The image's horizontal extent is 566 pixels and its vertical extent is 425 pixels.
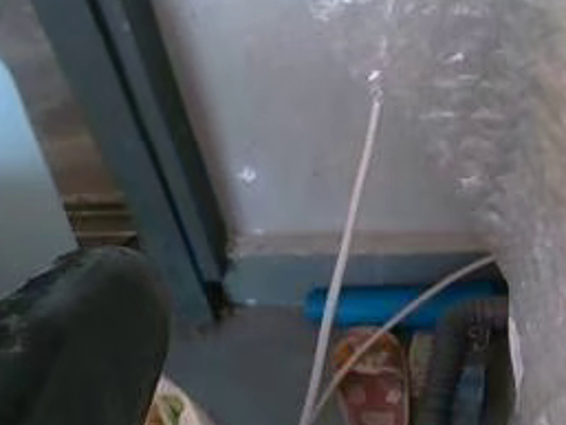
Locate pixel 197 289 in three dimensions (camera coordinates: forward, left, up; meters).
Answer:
(0.988, 0.091, -0.085)

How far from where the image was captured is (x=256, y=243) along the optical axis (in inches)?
38.52

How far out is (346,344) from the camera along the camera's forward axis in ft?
3.043

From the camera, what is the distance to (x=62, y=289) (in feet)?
0.284

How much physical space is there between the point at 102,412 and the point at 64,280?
13mm

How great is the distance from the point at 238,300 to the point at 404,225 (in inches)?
7.96

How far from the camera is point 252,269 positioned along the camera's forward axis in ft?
3.223

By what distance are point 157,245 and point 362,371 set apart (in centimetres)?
25.9

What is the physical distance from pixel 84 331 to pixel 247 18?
0.758 metres

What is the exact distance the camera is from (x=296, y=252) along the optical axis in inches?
37.89

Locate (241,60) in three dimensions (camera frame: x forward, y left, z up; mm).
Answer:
(849, 37, 141)

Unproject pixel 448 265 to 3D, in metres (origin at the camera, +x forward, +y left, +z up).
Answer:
(0.924, -0.175, -0.056)

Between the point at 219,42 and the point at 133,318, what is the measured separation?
0.760m

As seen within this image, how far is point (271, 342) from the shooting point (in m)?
0.945

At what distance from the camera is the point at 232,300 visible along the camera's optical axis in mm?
997

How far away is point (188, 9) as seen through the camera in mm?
819

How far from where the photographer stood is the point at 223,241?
3.224 ft
